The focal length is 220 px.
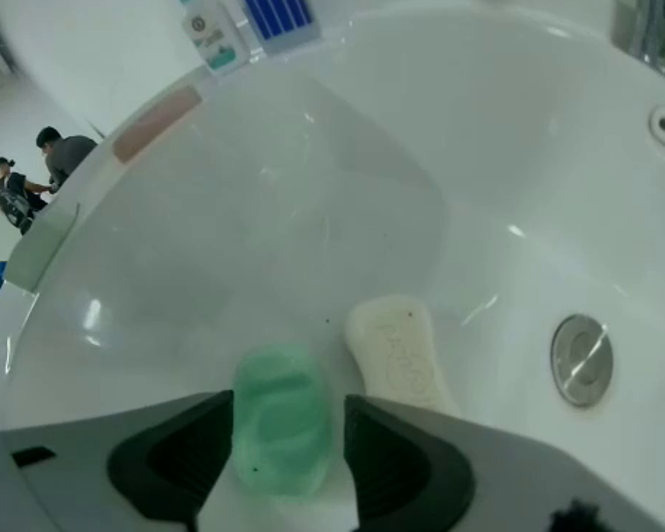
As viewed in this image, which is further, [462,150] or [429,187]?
[429,187]

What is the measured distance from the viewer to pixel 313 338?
0.14m

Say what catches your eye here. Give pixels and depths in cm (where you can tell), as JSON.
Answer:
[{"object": "round metal drain", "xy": [580, 357]}, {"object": "white soap", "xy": [400, 350], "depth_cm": 10.6}]

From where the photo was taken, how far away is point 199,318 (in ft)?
0.46

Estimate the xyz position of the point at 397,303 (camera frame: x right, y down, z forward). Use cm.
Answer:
(3.6, 2.0, 12.0)

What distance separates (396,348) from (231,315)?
0.11 m

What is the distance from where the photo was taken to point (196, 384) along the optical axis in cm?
12.5

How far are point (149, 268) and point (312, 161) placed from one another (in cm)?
16.6

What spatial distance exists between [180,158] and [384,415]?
0.19m

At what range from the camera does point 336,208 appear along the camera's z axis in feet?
0.60

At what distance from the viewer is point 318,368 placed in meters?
0.13

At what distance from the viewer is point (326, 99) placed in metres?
0.16

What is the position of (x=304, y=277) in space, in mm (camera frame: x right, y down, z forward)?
(-20, 9, 160)

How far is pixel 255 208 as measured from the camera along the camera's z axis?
16.8 centimetres

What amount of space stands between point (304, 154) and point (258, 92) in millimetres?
66

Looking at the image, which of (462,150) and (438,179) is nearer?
(462,150)

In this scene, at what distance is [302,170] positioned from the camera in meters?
0.18
